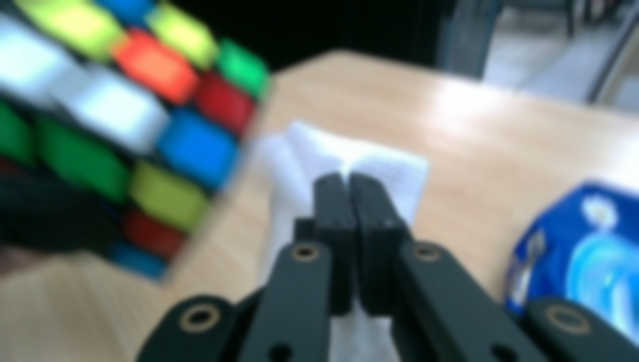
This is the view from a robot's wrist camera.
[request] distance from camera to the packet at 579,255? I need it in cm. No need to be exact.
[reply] About 19 centimetres
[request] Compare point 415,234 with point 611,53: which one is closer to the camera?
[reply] Point 415,234
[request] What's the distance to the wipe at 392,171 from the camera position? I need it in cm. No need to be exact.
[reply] About 15 centimetres
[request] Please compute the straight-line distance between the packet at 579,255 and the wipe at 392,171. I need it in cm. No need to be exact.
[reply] About 14 centimetres
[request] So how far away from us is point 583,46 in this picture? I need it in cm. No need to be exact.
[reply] About 240 centimetres
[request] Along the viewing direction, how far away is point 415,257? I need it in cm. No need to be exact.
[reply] About 8 centimetres
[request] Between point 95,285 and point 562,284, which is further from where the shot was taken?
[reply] Point 95,285
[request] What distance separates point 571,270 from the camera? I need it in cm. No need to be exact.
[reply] About 18 centimetres
